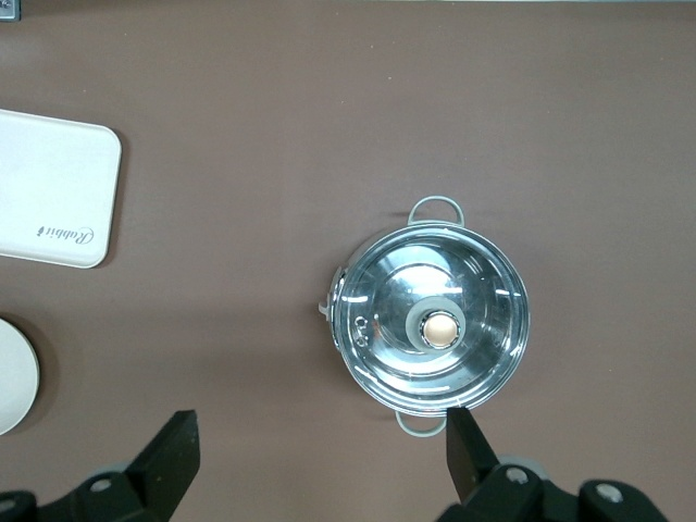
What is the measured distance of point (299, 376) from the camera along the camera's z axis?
65.6cm

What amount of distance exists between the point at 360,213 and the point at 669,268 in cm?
48.4

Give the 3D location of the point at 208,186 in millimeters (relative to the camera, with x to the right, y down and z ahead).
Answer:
(-219, -117, 647)

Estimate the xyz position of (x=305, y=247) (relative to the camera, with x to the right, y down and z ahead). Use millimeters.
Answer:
(-70, -24, 649)

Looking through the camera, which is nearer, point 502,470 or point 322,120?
point 502,470

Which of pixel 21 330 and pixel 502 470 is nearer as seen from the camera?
pixel 502 470

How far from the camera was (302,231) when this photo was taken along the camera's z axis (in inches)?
25.50

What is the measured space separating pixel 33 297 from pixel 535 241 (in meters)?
0.788

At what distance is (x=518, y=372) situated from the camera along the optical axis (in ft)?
2.137

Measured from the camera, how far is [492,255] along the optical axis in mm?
514

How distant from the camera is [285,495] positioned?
2.172ft

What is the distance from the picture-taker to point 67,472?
664 millimetres

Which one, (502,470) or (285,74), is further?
(285,74)

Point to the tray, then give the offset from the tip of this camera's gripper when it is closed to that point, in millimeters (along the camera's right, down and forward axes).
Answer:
(54, 190), offset (-446, -171, 479)

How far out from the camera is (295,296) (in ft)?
2.137

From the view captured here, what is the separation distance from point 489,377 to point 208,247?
448 mm

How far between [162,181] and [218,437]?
16.16 inches

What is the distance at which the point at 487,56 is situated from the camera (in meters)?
0.636
